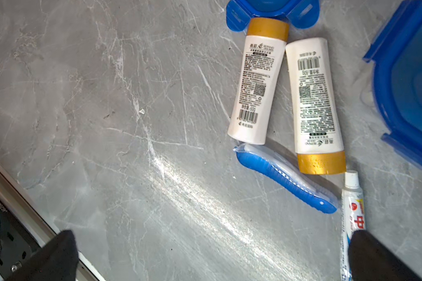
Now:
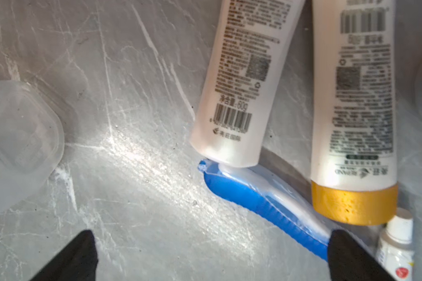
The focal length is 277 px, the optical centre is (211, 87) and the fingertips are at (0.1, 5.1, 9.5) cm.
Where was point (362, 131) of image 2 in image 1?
[315, 119]
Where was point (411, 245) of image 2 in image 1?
[357, 189]
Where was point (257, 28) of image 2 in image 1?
[258, 70]
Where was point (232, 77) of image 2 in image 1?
[247, 95]
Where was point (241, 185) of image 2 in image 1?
[257, 158]
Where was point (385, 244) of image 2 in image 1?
[343, 191]
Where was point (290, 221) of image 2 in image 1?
[287, 179]
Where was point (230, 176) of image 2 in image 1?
[250, 152]
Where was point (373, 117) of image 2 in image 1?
[320, 111]
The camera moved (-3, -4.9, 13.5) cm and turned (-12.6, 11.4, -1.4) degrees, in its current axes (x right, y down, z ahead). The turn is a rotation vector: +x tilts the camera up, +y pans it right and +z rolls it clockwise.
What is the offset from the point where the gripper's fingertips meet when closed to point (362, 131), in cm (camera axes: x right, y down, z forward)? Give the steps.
In image 1: (315, 119)
Lens distortion: small
Corrected for the turn = (315, 119) rotated by (12.6, -11.4, 1.4) degrees = (255, 59)
Parallax in x = 255 - 362 = -107 px
Pixels from centre = 255 - 211 = 44 px
Depth = (focal length · move right - pixels from centre · move ahead) / parallax = (277 · (-3) - 44 · 13.5) / (-107) = (-831 - 594) / (-107) = -1425 / (-107) = 13.3 cm
Right of the camera = (x - centre x) · depth / focal length = (362 - 211) · 13.3 / 277 = 7.3 cm
Down from the camera = (y - centre y) · depth / focal length = (131 - 87) · 13.3 / 277 = 2.1 cm
Offset = (right, down, depth) - fingertips = (7.3, 2.1, 13.3) - (0.1, 5.1, 9.5) = (7.2, -3.0, 3.8) cm
Would the fingertips close on that exact spot? no
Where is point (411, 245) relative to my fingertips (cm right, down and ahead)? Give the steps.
In image 1: (357, 189)
Lens distortion: small
Corrected for the turn = (357, 189) rotated by (12.6, -11.4, 1.4) degrees = (285, 121)
Parallax in x = 285 - 411 = -126 px
Pixels from centre = 285 - 211 = 74 px
Depth = (focal length · move right - pixels from centre · move ahead) / parallax = (277 · (-3) - 74 · 13.5) / (-126) = (-831 - 999) / (-126) = -1830 / (-126) = 14.5 cm
Right of the camera ≈ 10.4 cm
Down from the camera ≈ 7.8 cm
Offset = (right, down, depth) - fingertips = (10.4, 7.8, 14.5) - (0.1, 5.1, 9.5) = (10.3, 2.7, 5.0) cm
Would the fingertips close on that exact spot? no
